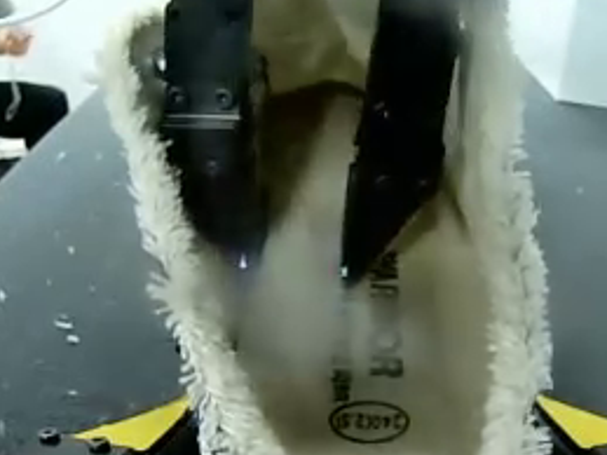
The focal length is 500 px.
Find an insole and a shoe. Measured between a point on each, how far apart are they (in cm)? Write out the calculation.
Insole: at (369, 371), depth ≈ 11.8 cm
Shoe: at (373, 446), depth ≈ 10.2 cm
Difference in the image plane ≈ 1.3 cm
Depth difference = 11.8 - 10.2 = 1.6 cm
Distance = sqrt(difference in the image plane^2 + depth difference^2) = sqrt(1.3^2 + 1.6^2) = 2.1 cm
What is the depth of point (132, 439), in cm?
8.0
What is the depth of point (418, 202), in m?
0.135
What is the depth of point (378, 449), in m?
0.101
